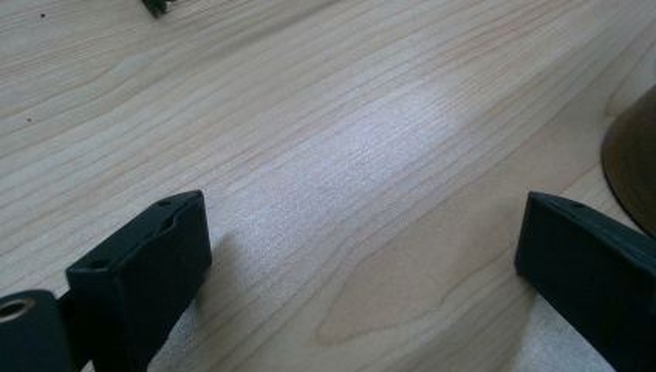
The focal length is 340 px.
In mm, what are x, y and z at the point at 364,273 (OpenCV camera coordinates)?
(11, 25, 97)

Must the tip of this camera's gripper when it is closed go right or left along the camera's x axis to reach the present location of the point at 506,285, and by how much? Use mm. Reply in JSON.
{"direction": "right", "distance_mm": 41}

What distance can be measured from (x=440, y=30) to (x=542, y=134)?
0.200 feet

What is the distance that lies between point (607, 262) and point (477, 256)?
0.038 meters

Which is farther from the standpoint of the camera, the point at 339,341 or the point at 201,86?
the point at 201,86

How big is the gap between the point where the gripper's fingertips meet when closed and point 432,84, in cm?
5.7

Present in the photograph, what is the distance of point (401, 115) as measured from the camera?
123 millimetres

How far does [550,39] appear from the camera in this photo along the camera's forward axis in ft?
0.462

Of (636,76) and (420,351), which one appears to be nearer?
(420,351)

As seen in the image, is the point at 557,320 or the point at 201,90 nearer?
the point at 557,320

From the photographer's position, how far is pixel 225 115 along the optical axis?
0.122 meters

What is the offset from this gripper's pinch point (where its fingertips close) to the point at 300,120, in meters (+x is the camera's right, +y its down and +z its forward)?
(-0.020, -0.030, 0.009)

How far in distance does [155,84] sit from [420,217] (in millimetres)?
110

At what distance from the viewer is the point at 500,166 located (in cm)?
11.3

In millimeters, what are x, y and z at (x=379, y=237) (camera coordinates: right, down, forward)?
(16, 16, 101)

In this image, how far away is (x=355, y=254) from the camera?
0.325 feet

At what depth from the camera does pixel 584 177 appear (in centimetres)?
11.1

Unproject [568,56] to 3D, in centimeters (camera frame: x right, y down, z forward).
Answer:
(9.9, -5.3, 13.6)

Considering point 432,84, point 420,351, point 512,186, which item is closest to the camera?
point 420,351

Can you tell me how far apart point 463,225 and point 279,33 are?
107mm

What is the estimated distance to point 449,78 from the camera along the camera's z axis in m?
0.131

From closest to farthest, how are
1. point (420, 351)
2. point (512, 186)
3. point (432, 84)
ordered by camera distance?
1. point (420, 351)
2. point (512, 186)
3. point (432, 84)

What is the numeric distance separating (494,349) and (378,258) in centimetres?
3.8

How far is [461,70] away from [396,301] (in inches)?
3.69

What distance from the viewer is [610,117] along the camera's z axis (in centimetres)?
12.3

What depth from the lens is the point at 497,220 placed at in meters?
0.104

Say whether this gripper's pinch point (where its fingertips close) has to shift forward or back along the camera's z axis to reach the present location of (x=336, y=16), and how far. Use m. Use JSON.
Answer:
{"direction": "forward", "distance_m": 0.035}
